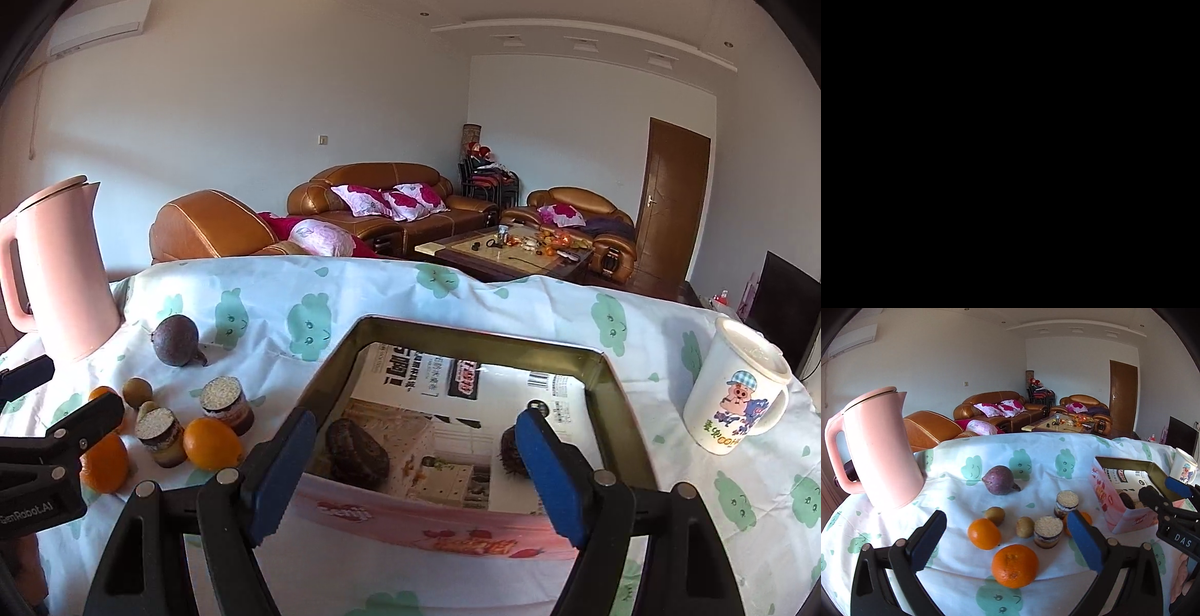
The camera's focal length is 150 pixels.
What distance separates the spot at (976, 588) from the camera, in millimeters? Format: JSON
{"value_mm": 109}
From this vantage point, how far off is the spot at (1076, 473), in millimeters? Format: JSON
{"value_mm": 275}
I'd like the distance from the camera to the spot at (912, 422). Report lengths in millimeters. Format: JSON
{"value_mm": 952}
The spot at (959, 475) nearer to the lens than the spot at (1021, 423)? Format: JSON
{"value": true}
